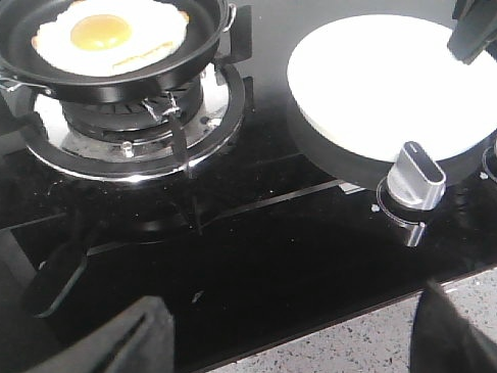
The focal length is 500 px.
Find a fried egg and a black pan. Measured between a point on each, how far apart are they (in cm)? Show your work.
Fried egg: at (102, 38), depth ≈ 34.8 cm
Black pan: at (9, 20), depth ≈ 35.3 cm
Gap across the image ≈ 6.8 cm
Depth gap = 35.3 - 34.8 = 0.5 cm
Straight-line distance = sqrt(gap across the image^2 + depth gap^2) = sqrt(6.8^2 + 0.5^2) = 6.8 cm
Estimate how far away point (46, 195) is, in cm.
35.5
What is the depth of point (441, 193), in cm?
33.9
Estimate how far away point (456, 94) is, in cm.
42.7
